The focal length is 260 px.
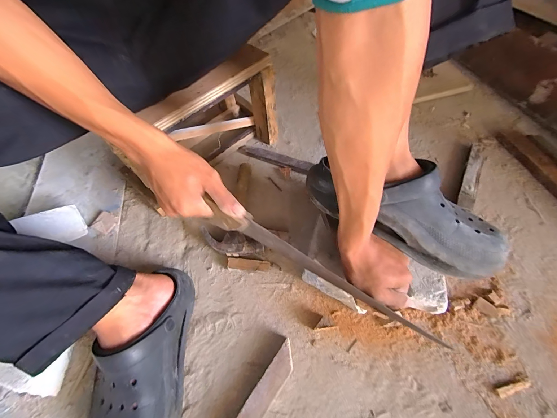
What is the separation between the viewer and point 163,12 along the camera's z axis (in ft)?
1.00

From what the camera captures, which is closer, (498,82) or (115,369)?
(115,369)

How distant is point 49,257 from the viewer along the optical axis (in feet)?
1.05

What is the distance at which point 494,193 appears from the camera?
0.54 metres

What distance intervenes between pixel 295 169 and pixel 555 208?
51.9 cm

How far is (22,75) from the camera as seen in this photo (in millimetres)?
245

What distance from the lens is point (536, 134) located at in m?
0.60

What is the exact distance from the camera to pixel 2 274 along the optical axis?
0.940 feet

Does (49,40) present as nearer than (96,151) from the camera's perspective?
Yes

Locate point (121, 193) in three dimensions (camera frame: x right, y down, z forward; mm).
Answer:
(-372, -37, 620)

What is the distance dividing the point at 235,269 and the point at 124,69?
0.36m

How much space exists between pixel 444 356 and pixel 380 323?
0.327 feet

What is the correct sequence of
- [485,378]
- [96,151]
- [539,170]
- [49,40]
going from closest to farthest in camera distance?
[49,40], [485,378], [539,170], [96,151]

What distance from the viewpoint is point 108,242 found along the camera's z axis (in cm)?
54.0

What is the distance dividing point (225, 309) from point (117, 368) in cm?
17.1

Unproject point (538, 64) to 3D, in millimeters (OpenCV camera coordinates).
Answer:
(621, -344, 622)

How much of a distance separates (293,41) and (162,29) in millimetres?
719

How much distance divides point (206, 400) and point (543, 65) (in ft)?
3.23

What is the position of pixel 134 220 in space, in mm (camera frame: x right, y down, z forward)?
(-320, 24, 580)

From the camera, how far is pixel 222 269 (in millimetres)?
503

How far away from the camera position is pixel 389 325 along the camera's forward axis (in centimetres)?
42.5

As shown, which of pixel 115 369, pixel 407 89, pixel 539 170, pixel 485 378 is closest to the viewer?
pixel 407 89

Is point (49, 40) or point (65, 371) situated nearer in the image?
point (49, 40)
